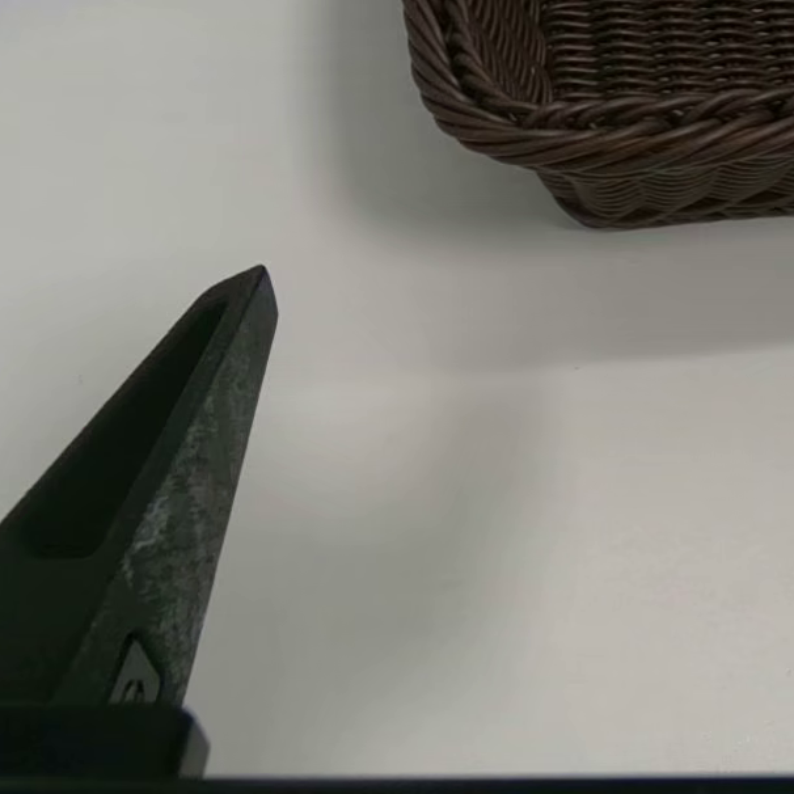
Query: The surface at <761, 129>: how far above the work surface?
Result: 102 mm
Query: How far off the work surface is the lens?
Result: 262 mm
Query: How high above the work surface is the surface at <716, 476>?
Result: 0 mm
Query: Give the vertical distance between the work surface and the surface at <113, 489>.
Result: 187 mm
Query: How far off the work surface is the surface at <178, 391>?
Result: 178 mm
